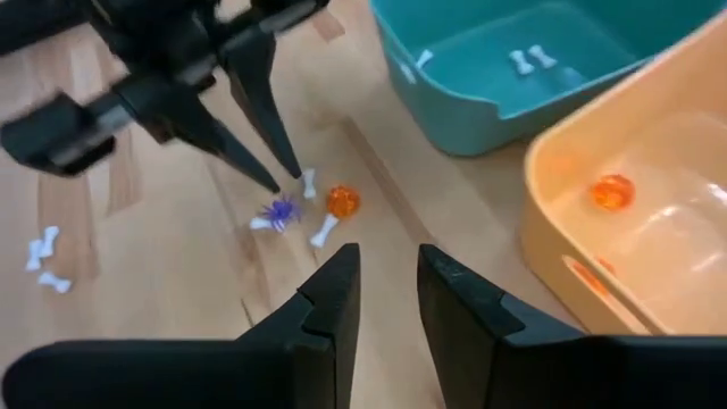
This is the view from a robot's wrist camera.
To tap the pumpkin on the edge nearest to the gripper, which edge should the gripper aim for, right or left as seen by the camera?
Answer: left
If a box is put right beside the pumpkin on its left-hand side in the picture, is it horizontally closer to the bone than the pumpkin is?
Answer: yes
